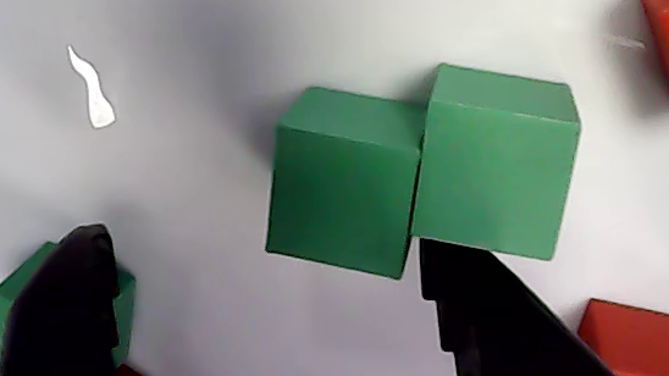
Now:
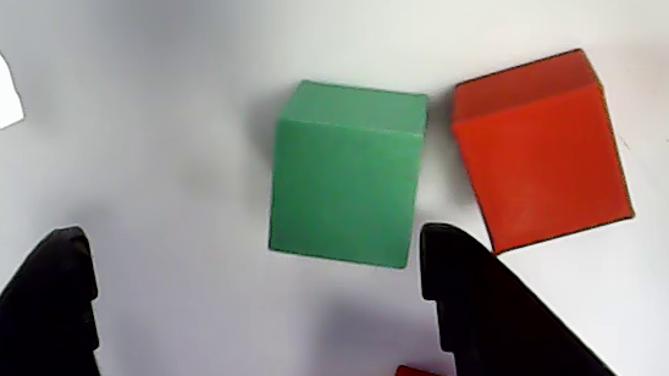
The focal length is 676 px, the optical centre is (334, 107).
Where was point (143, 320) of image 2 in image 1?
[312, 279]
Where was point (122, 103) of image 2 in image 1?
[294, 25]
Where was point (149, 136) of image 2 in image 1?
[327, 60]
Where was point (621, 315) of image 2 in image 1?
out of view
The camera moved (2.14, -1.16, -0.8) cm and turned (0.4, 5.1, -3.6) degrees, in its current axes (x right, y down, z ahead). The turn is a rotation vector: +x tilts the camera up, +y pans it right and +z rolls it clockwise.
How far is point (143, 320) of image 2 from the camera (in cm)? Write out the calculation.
Same point in image 1: (312, 279)
Lens distortion: too large to triangulate
Estimated depth ≈ 12.0 cm
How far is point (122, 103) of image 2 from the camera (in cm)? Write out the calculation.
Same point in image 1: (294, 25)
Lens distortion: too large to triangulate
Estimated depth ≈ 10.9 cm
